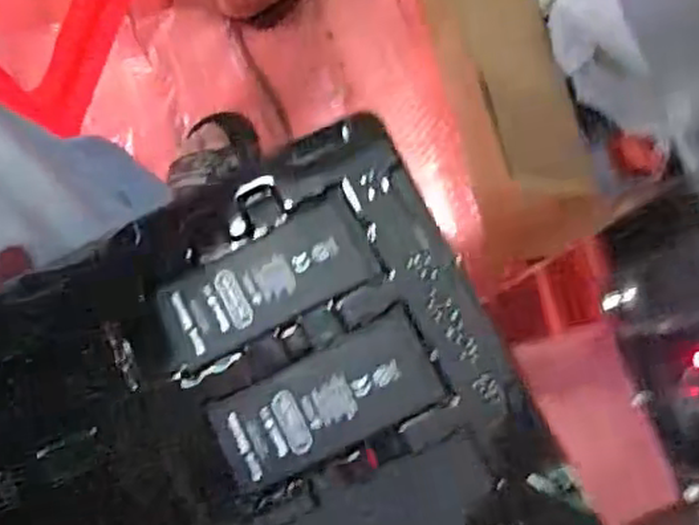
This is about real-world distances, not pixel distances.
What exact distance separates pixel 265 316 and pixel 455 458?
0.347ft

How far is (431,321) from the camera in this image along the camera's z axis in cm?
33.8

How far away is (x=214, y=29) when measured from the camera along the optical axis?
0.97 m

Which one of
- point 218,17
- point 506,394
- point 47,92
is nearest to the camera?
point 506,394

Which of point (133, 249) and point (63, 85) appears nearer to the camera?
point (133, 249)

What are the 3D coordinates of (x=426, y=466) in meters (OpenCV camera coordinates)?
(0.034, 0.090, 0.331)

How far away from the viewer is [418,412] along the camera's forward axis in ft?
1.09

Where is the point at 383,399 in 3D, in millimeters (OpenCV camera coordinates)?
(15, 61, 335)

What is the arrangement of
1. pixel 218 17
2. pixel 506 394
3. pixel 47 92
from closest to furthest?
1. pixel 506 394
2. pixel 47 92
3. pixel 218 17

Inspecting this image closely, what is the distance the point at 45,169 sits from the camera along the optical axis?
564mm

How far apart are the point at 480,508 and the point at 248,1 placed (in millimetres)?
821

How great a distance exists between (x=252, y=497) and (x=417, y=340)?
3.97 inches

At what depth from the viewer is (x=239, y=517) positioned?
12.89 inches

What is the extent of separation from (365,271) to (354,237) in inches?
0.63

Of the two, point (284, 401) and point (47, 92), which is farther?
point (47, 92)

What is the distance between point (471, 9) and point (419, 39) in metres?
0.21

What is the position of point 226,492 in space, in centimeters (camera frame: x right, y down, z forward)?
(-5.5, 10.2, 33.1)

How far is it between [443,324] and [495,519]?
0.09 m

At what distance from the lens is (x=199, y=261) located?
1.133ft

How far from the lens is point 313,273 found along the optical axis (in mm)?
345

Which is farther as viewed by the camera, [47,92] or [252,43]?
[252,43]

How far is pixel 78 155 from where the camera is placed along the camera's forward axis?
62.7 cm

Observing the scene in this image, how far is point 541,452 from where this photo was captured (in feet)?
1.08
